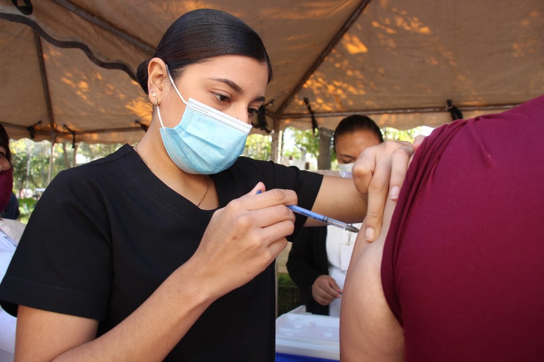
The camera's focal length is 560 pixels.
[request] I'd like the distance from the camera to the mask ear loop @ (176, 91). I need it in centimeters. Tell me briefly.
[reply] The camera is 82.7 cm from the mask ear loop @ (176, 91).
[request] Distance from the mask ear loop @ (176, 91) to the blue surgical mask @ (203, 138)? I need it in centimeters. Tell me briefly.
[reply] Best guess: 7.9 cm.
